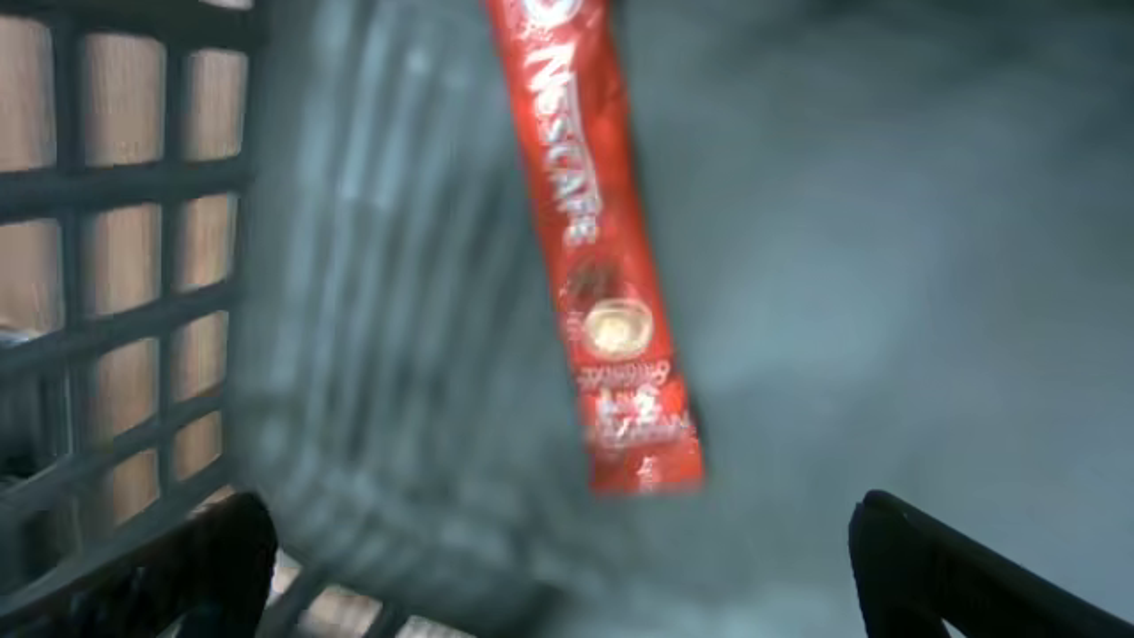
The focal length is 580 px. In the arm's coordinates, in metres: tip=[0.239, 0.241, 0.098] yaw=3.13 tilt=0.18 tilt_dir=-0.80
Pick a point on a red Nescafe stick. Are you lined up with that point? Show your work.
Red Nescafe stick: at (603, 266)
Going straight down, the gripper lands at: (597, 355)
Offset right in the image ≈ 0.001 m
Offset up in the image ≈ 0.026 m
Image right, in the arm's axes = (cos(yaw), sin(yaw)) = (cos(3.13), sin(3.13)) = (-1.000, 0.012)
Image up, in the arm's axes = (-sin(yaw), cos(yaw)) = (-0.012, -1.000)
Move = offset right · image right + offset up · image up = 0.001 · (-1.000, 0.012) + 0.026 · (-0.012, -1.000) = (-0.001, -0.026) m
Goal = tip + move = (0.239, 0.241) + (-0.001, -0.026) = (0.238, 0.215) m
Length of the move = √((-0.001)² + (-0.026)²) = 0.026 m
Lined up (within 0.02 m)? 0.026 ≥ 0.02, so no
